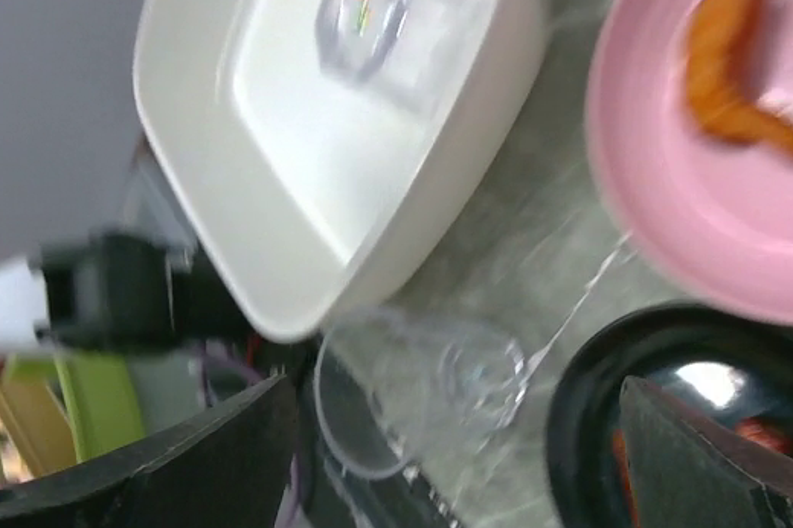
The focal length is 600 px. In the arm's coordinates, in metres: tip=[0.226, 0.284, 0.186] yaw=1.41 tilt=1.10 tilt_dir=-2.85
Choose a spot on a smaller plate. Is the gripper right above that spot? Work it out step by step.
Smaller plate: pixel (581, 426)
Where the gripper would land: (699, 372)
Gap right in the picture ~ -0.057 m
Gap up in the picture ~ -0.029 m
Picture right, in the arm's axes = (cos(yaw), sin(yaw)) = (cos(1.41), sin(1.41)) = (0.160, 0.987)
Picture up, in the arm's axes = (-sin(yaw), cos(yaw)) = (-0.987, 0.160)
Move = gap right * picture right + gap up * picture up = -0.057 * (0.160, 0.987) + (-0.029) * (-0.987, 0.160) = (0.020, -0.061) m
Goal = tip + move = (0.226, 0.284) + (0.020, -0.061) = (0.246, 0.223) m
Length of the move = sqrt(0.020**2 + (-0.061)**2) = 0.064 m
Lined up (within 0.02 m)? 0.064 >= 0.02, so no
